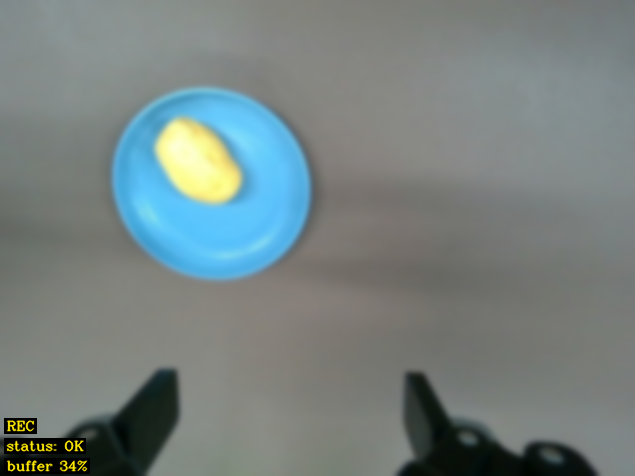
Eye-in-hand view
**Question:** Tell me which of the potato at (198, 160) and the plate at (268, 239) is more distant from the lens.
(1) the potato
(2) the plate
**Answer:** (2)

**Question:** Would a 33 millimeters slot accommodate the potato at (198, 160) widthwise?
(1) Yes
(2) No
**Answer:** (2)

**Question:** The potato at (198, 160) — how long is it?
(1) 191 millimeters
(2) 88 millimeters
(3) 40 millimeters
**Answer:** (2)

